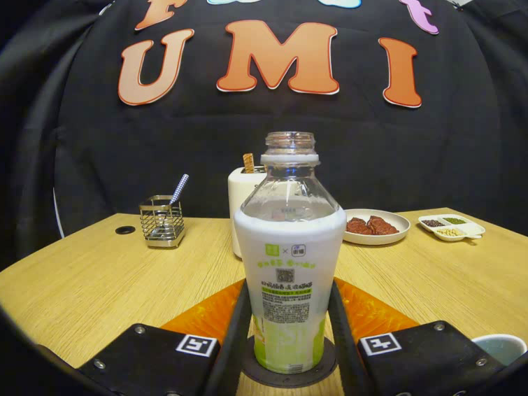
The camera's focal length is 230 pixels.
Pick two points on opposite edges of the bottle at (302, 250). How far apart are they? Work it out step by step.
Actual size ≈ 5.0 cm
Edge pixels: (242, 261), (341, 243)
Size in the image = √((341 - 242)² + (261 - 243)²) = 101 px
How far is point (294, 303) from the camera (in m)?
0.106
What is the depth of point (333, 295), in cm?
11.9
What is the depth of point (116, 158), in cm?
54.9
